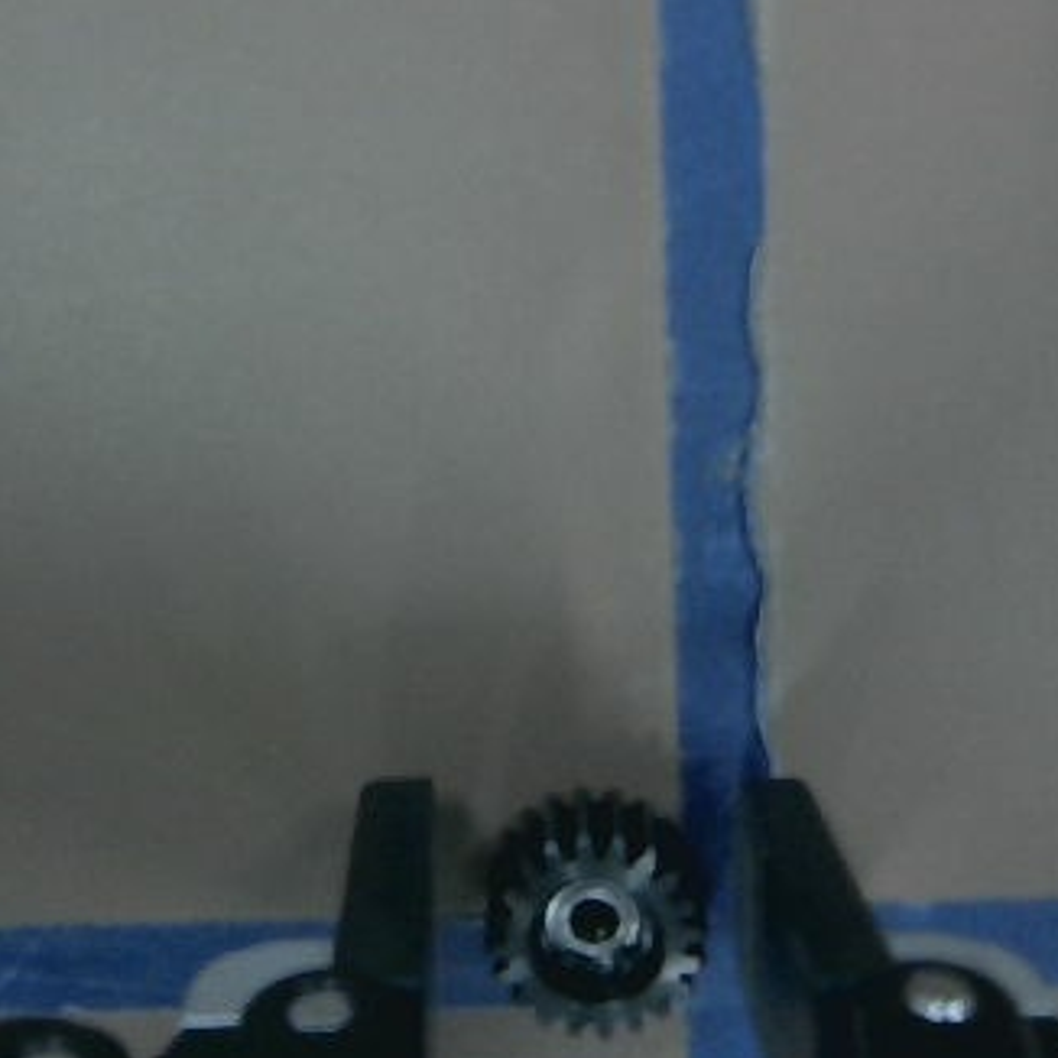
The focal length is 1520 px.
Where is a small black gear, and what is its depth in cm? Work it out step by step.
Pixel: (592, 877)
Edges: (488, 913), (702, 913)
Size in pixels = 702 - 488 = 214 px
Physical size ≈ 2.1 cm
Depth = focal length * physical size / size in pixels = 1520 * 2.1 / 214 = 14.9 cm
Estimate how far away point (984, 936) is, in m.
0.161
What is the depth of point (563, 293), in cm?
15.0
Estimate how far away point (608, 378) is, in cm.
15.1
